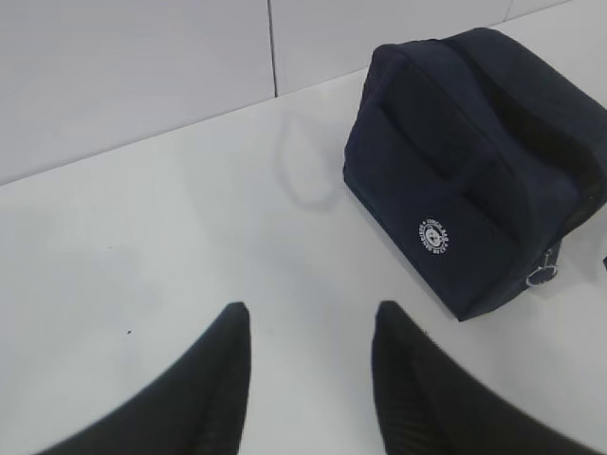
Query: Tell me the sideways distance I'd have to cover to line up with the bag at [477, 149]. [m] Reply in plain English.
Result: Measured left/right from the fingertips, the bag at [477, 149] sits 0.125m to the right.
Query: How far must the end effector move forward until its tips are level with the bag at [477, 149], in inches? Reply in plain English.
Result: Looking down the gripper's axis, the fingertips are behind the bag at [477, 149] by 9.4in.
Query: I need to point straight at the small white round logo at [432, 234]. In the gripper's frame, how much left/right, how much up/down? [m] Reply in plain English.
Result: To center the small white round logo at [432, 234] on the tool axis, the gripper moves 0.115m to the right and 0.101m down.
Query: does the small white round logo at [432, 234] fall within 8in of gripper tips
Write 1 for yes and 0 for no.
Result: 0
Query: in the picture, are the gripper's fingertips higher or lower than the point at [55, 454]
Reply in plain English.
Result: The gripper's fingertips are higher in the picture.
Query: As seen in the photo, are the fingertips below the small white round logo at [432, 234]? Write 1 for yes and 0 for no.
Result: 1.
